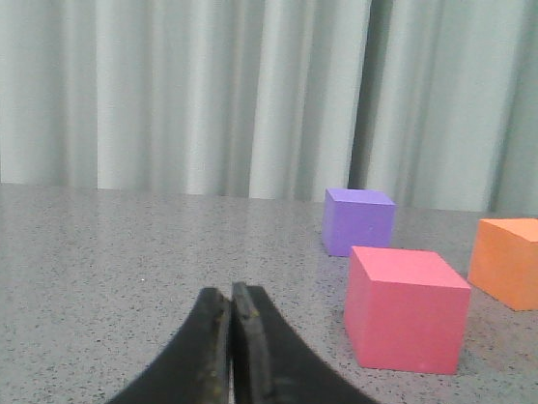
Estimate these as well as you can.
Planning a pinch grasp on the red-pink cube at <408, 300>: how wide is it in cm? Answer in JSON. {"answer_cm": 7.8}
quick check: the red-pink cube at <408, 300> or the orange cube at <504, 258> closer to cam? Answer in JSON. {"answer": "red-pink cube"}
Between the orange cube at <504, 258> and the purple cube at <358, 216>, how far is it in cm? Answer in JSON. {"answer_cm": 13.1}
